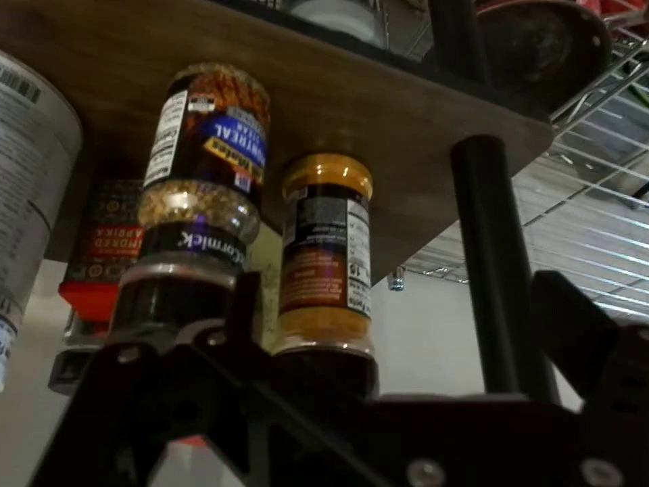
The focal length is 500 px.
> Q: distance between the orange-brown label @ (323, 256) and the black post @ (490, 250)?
The segment joining the orange-brown label @ (323, 256) and the black post @ (490, 250) has a length of 84mm.
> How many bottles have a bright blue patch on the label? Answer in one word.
One
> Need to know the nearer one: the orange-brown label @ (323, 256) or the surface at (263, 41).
From the camera's viewpoint, the closer of the orange-brown label @ (323, 256) and the surface at (263, 41) is the surface at (263, 41).
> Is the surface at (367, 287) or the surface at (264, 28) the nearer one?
Of the surface at (264, 28) and the surface at (367, 287), the one nearer the lens is the surface at (264, 28).
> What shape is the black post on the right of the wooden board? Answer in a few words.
A long, round cylinder
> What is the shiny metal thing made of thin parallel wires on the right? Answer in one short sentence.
It is a wire shelf.
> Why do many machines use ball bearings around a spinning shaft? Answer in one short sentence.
They reduce friction so the shaft can turn smoothly.
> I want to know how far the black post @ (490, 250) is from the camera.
The depth at the black post @ (490, 250) is 244mm.
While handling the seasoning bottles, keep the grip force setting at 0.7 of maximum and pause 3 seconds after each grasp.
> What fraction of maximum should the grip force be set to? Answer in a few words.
0.7 of maximum
